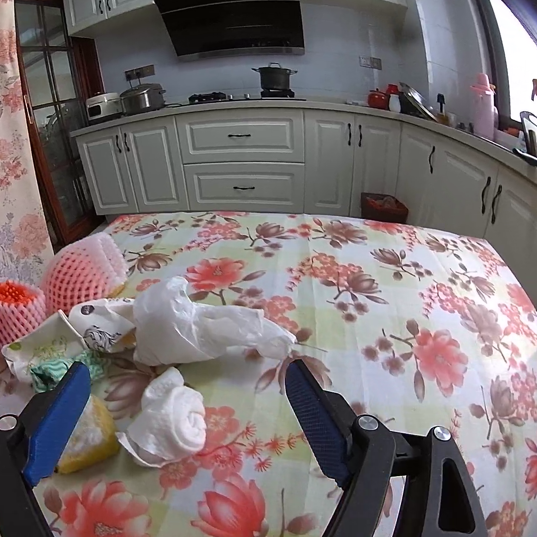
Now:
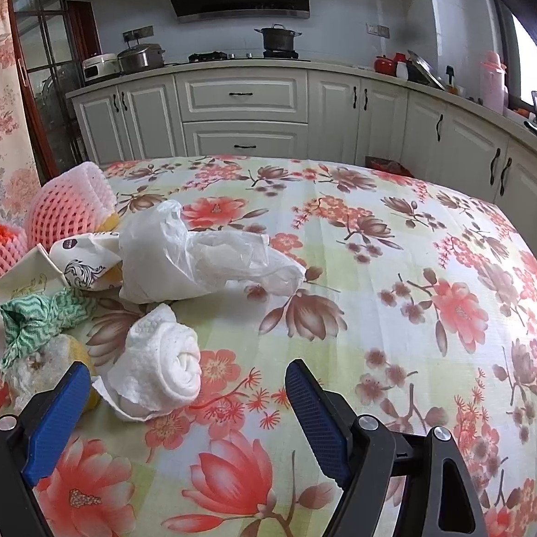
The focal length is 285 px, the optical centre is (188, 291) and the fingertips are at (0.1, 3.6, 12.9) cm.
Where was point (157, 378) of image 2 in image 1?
[171, 434]
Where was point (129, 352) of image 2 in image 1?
[147, 413]
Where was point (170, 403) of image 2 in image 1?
[181, 453]
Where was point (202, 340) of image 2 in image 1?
[206, 399]
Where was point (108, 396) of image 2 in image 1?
[128, 446]
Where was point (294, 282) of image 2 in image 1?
[285, 349]
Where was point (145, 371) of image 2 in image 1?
[161, 429]
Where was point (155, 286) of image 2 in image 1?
[165, 352]
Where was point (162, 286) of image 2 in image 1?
[171, 353]
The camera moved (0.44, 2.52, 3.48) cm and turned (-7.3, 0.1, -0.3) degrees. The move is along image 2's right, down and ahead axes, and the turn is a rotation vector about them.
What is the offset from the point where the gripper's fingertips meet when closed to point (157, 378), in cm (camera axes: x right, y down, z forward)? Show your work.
In image 1: (171, 434)
Lens distortion: large, but it has little effect on this depth
Corrected for the turn = (171, 434) rotated by (7.3, -0.1, 0.3) degrees = (171, 391)
Disparity in x = 171 - 157 = 14 px
Pixels from centre = 171 - 188 = -17 px
Depth = (focal length * move right - pixels from centre * move ahead) / disparity = (285 * 0.44 - (-17) * 3.48) / 14 = (125.4 - (-59.16)) / 14 = 184.56 / 14 = 13.2 cm
Right of the camera = (x - centre x) * depth / focal length = (157 - 188) * 13.2 / 285 = -1.4 cm
Down from the camera = (y - centre y) * depth / focal length = (378 - 291) * 13.2 / 285 = 4.0 cm
From the fingertips = (right, down, depth) - fingertips = (-1.4, 4.0, 13.2) - (0.1, 3.6, 12.9) = (-1.5, 0.4, 0.3) cm
Would the fingertips close on that exact spot? yes
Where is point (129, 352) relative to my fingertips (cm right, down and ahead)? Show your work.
In image 1: (147, 413)
Lens distortion: too large to triangulate
Estimated depth ~ 15.6 cm
Right of the camera = (x - centre x) * depth / focal length = (129 - 188) * 15.6 / 285 = -3.2 cm
Down from the camera = (y - centre y) * depth / focal length = (352 - 291) * 15.6 / 285 = 3.3 cm
From the fingertips = (right, down, depth) - fingertips = (-3.2, 3.3, 15.6) - (0.1, 3.6, 12.9) = (-3.3, -0.3, 2.7) cm
Would the fingertips close on that exact spot? no
